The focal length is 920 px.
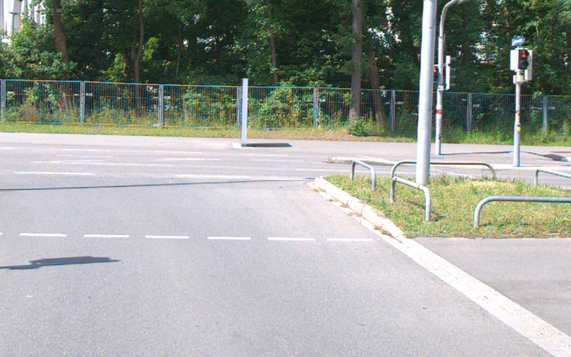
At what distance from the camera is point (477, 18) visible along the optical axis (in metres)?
51.4

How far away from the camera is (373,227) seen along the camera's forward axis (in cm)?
1154

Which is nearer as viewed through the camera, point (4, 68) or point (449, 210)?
point (449, 210)

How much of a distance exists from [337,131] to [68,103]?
12.7 meters

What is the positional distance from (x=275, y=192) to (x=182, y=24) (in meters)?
31.3

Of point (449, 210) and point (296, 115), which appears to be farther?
point (296, 115)

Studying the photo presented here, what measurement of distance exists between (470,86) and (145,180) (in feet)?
98.8

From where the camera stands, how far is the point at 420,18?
42.1 meters

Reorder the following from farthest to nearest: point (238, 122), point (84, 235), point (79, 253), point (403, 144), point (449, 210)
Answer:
point (238, 122) → point (403, 144) → point (449, 210) → point (84, 235) → point (79, 253)

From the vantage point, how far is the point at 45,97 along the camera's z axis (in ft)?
143

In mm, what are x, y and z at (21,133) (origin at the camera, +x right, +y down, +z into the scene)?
(-10588, -1682, 36325)

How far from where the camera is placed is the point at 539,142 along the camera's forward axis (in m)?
39.5

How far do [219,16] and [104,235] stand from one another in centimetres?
3638

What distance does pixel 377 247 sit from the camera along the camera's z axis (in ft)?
32.6

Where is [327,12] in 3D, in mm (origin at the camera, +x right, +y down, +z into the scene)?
(2023, -7586, 44203)

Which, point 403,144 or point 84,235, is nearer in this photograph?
point 84,235

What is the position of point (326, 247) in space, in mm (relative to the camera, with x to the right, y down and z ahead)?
(433, 691, 9970)

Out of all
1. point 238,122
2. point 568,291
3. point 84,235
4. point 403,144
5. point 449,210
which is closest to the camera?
point 568,291

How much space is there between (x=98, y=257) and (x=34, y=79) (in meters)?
35.8

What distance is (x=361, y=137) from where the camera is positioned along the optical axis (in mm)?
38987

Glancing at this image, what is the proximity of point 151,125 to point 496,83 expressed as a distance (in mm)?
18996

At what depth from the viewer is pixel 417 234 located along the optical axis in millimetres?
10803

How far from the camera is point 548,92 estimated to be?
45703 mm
